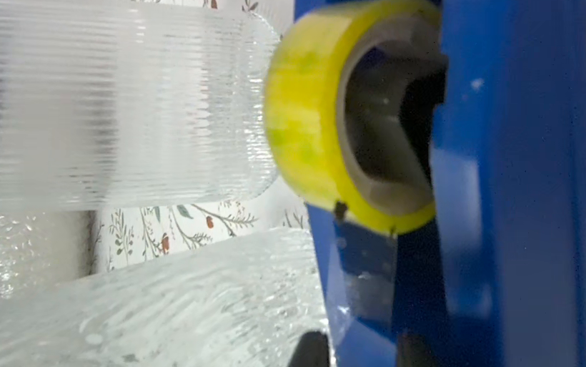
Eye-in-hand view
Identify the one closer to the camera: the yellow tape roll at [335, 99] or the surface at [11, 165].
yellow tape roll at [335, 99]
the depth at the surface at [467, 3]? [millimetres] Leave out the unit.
68
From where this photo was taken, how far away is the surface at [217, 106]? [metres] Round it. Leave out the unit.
0.21
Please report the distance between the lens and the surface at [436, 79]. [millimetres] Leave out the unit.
78
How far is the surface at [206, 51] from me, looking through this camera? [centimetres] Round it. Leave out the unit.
21
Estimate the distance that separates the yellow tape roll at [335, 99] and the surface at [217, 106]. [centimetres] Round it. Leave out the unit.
14
